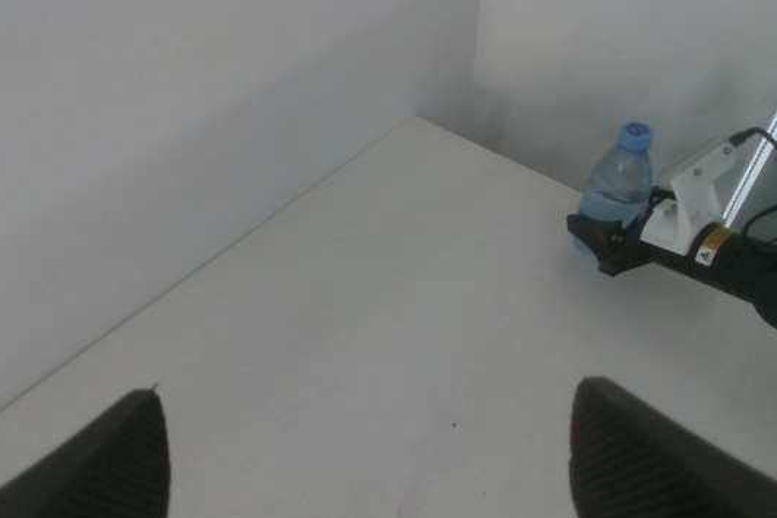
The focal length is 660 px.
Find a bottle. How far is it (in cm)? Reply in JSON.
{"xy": [616, 195], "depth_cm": 67.2}
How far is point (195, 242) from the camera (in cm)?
74.9
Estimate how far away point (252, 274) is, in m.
0.769
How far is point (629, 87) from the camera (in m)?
0.864
